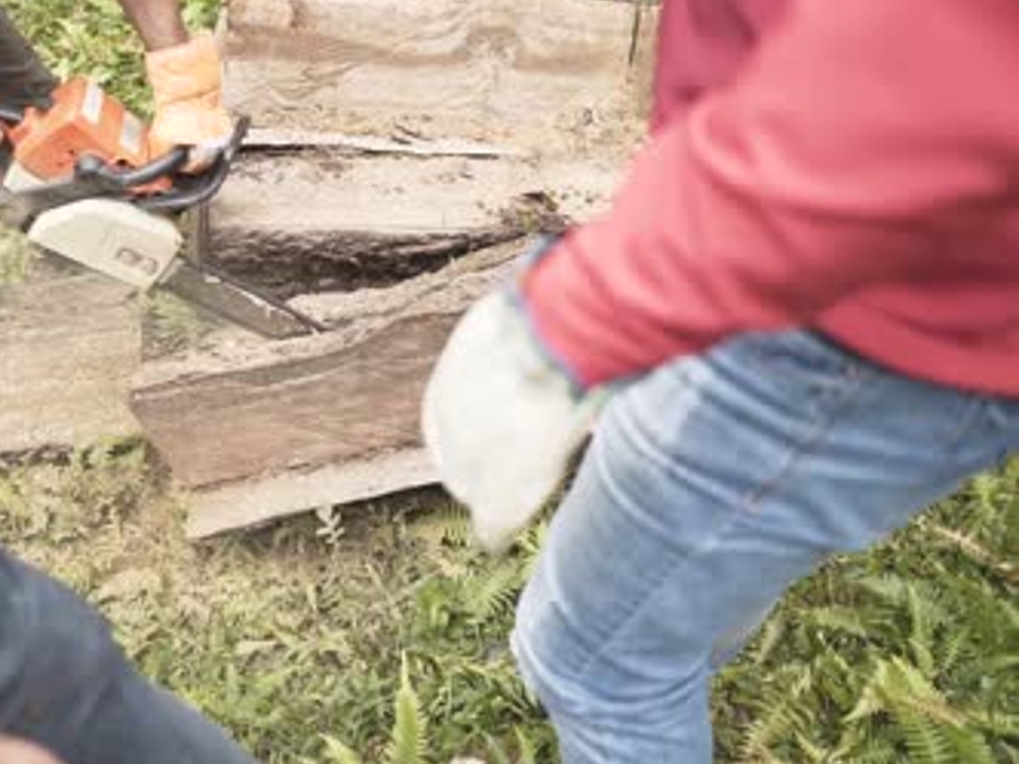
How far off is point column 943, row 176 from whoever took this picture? 6.0 ft
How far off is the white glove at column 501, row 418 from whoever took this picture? 6.5 ft
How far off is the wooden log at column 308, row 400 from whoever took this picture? 10.1 ft
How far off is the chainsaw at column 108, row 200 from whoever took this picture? 9.8 ft
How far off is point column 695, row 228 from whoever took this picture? 6.1 ft
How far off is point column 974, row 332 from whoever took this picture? 6.5 ft
